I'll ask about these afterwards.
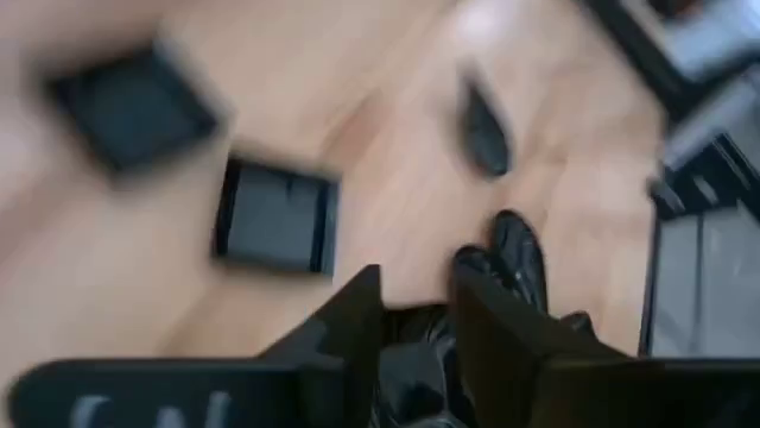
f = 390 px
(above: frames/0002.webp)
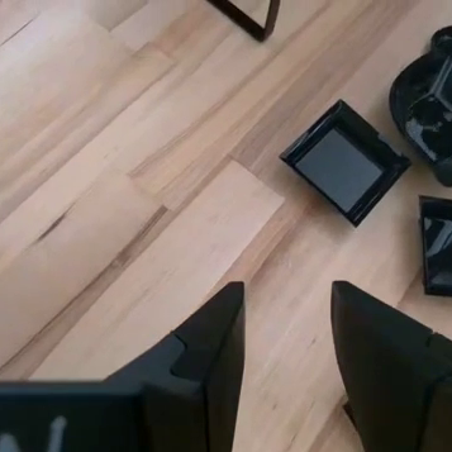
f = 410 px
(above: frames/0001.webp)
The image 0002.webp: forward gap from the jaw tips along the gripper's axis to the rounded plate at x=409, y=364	7.9cm
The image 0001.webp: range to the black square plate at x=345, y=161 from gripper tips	16.8cm
